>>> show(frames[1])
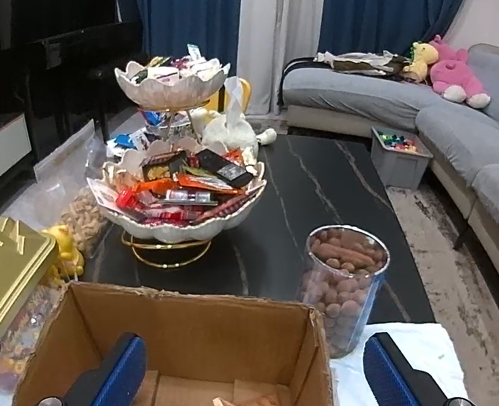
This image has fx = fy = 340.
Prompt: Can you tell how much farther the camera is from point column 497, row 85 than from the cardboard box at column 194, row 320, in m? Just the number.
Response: 1.37

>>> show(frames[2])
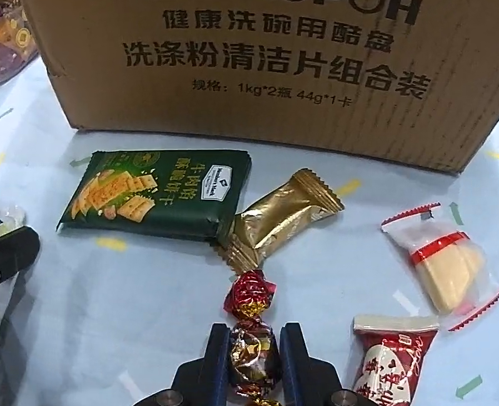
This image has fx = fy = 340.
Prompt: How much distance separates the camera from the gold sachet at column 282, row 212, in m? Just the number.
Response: 0.14

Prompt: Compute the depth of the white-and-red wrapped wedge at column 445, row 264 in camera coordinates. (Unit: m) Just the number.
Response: 0.13

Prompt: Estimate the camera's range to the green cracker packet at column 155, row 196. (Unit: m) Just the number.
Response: 0.14

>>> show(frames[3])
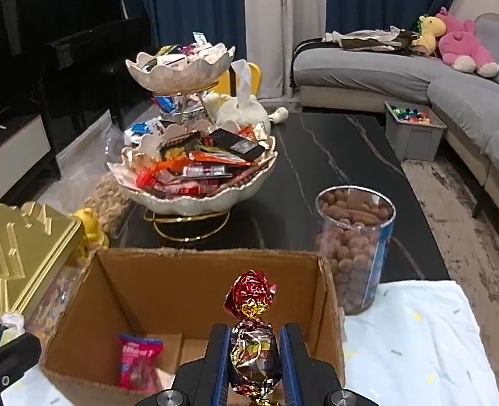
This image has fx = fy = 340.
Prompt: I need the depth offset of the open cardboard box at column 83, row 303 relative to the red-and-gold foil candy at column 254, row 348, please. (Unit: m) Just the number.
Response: 0.19

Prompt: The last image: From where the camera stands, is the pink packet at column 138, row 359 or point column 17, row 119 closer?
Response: pink packet at column 138, row 359

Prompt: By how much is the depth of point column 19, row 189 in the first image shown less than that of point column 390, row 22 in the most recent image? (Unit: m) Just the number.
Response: 0.69

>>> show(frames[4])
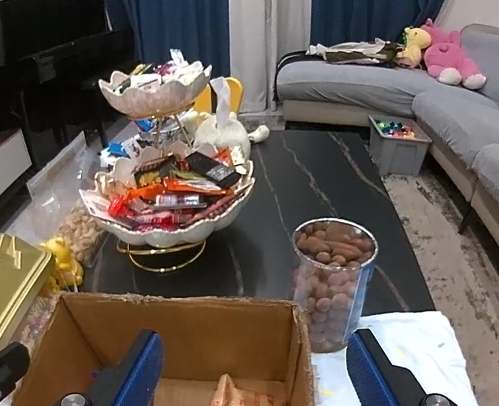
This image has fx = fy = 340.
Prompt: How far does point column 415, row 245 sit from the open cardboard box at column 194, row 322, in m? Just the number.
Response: 1.11

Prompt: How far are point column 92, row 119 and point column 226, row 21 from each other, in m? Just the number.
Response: 1.13

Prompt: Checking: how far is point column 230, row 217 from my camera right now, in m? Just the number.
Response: 0.50

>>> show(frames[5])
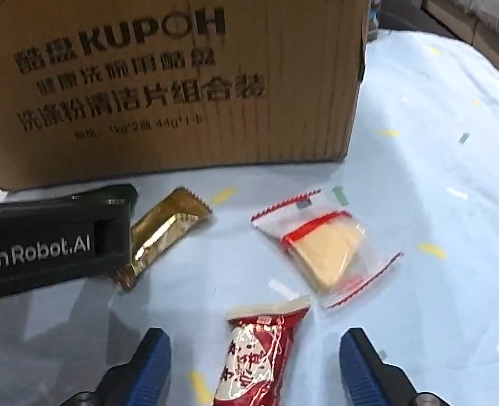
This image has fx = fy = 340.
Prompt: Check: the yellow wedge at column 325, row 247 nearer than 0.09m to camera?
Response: no

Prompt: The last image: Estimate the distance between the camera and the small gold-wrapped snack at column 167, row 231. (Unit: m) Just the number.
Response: 0.16

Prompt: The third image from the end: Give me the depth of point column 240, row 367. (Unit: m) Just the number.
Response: 0.10

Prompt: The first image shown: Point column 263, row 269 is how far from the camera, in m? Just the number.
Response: 0.54

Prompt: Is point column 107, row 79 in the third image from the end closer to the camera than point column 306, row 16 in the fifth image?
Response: no

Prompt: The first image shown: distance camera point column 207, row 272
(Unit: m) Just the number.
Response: 0.52

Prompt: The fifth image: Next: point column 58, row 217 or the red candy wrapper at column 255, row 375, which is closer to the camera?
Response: point column 58, row 217

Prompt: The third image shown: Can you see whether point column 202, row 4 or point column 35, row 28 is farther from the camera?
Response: point column 202, row 4

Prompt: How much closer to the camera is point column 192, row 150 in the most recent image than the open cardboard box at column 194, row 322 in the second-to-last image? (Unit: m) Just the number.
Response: 0.11

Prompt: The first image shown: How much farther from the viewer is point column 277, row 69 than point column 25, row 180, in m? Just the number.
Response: 0.82

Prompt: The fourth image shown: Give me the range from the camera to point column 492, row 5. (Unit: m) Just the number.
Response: 1.77

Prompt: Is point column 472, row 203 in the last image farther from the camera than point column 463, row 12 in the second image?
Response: yes

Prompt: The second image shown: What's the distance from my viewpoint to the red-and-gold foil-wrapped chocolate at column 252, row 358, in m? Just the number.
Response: 0.10

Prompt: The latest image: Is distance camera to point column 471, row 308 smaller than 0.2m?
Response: yes

